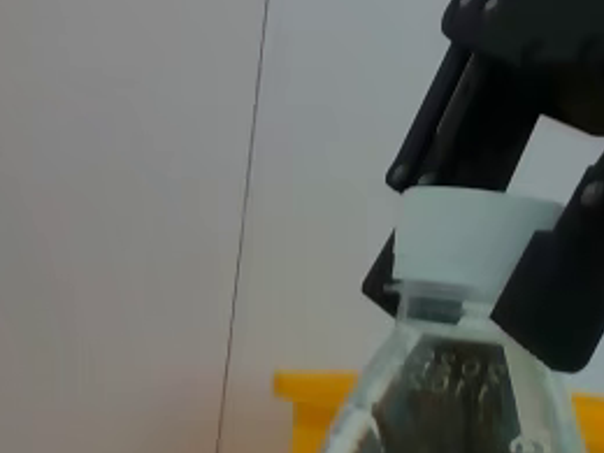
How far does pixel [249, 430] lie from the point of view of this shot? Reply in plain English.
About 68.6 centimetres from the camera.

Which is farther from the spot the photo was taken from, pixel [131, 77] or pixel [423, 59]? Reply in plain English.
The more distant is pixel [423, 59].

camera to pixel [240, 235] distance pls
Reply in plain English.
It's about 67.3 centimetres away.

